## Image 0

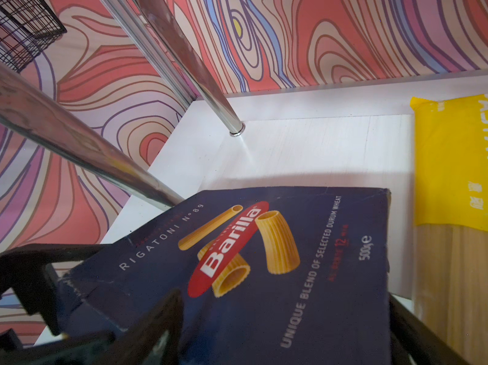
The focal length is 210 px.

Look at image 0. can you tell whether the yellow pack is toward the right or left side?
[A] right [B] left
A
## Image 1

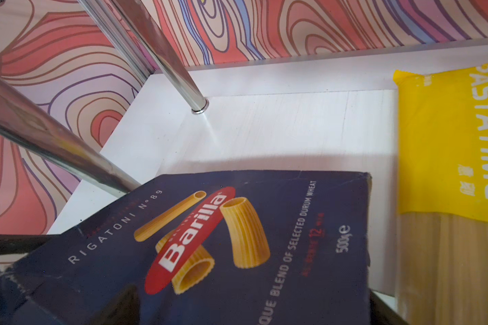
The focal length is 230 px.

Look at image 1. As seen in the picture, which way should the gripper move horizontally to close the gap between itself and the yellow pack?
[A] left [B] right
B
